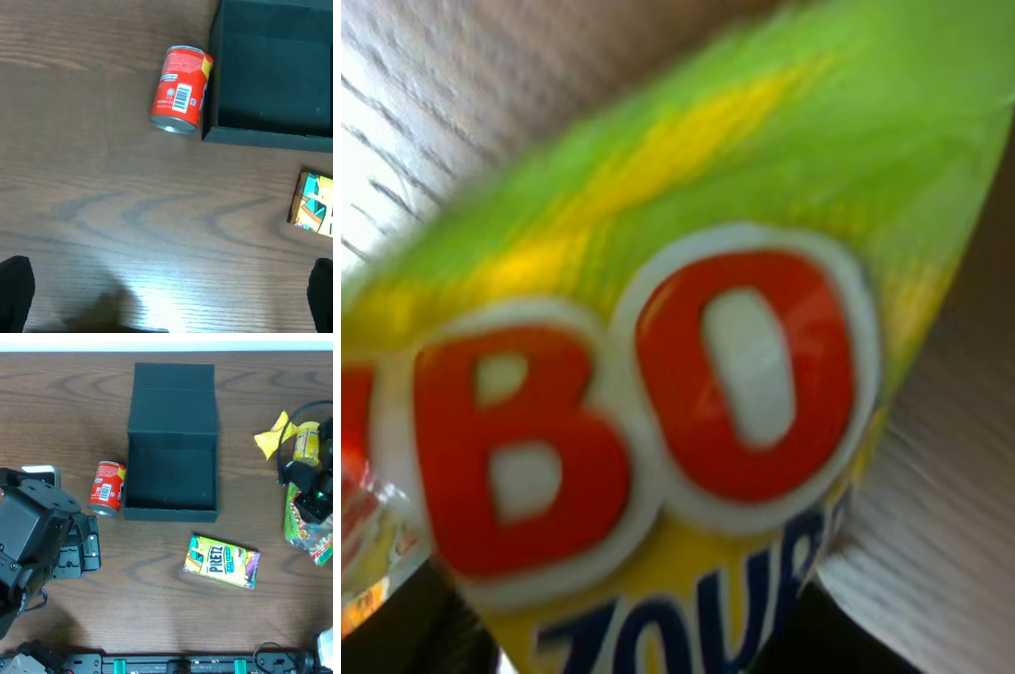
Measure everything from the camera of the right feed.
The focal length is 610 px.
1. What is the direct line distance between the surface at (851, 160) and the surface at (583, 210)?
The straight-line distance between the surface at (851, 160) and the surface at (583, 210) is 1.5 inches.
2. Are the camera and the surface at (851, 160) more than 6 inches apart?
No.
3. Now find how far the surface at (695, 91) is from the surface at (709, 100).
The real-world distance between the surface at (709, 100) and the surface at (695, 91) is approximately 0.1 inches.
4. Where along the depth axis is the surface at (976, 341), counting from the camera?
From the lens, the surface at (976, 341) is about 4.4 inches away.
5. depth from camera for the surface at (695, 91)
From the look of it, the surface at (695, 91) is 3.3 inches from the camera.
